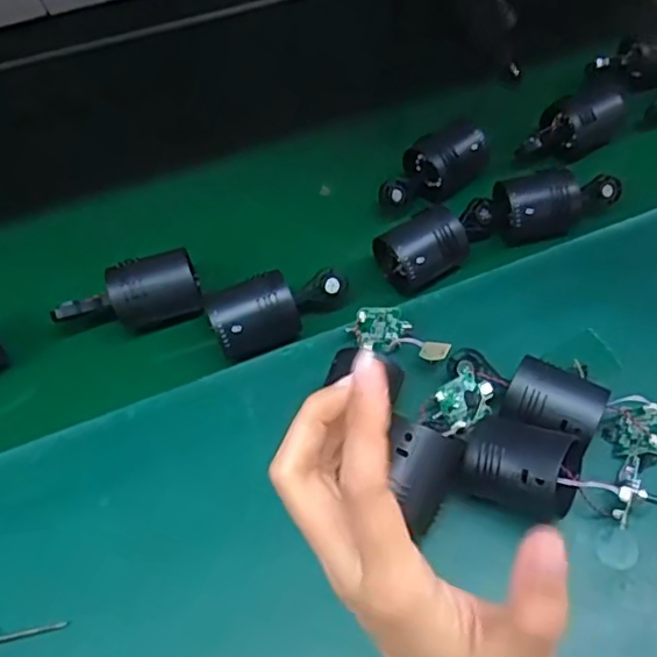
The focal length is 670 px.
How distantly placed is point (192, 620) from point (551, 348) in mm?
357

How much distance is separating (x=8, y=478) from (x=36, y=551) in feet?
0.19

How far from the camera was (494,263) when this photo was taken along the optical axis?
1.924 ft

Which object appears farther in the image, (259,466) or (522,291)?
(522,291)

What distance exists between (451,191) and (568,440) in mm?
308

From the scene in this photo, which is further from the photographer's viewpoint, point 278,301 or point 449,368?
point 278,301

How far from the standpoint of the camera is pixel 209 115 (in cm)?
96.9

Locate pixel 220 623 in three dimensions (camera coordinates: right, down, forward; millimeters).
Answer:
(-75, 211, 491)

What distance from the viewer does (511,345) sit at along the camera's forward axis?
0.57m

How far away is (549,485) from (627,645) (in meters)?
0.11

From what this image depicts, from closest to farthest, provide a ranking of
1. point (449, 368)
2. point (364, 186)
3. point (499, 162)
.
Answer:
point (449, 368)
point (499, 162)
point (364, 186)

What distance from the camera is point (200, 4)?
942 millimetres

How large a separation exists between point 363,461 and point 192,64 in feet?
2.77

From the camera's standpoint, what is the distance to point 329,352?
546 millimetres

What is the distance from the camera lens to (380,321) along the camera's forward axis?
537 millimetres

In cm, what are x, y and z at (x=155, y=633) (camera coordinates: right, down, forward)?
(-11.9, 21.2, 48.5)

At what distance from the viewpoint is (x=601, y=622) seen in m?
0.41

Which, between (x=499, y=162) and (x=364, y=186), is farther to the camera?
(x=364, y=186)

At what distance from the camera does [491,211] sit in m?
0.59

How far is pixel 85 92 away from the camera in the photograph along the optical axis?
2.956ft

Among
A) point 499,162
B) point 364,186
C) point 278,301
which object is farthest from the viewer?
point 364,186

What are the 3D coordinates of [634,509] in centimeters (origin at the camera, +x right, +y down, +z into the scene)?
(21.7, 12.8, 45.1)

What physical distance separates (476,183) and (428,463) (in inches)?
13.53
